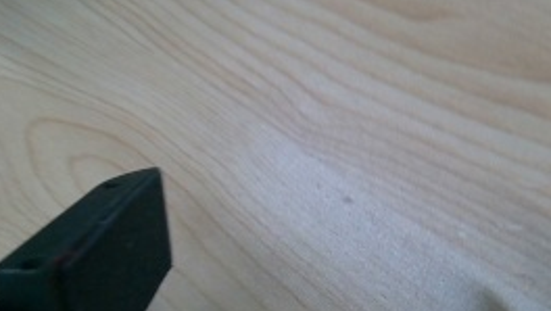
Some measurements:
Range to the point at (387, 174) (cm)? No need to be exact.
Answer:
approx. 13cm
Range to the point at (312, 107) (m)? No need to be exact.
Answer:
approx. 0.14m
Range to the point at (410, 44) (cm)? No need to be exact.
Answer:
approx. 16cm
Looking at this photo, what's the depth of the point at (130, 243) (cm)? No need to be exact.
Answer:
approx. 8cm
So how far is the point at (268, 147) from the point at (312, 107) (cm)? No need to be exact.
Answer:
approx. 2cm
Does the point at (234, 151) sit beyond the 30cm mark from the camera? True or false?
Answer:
false
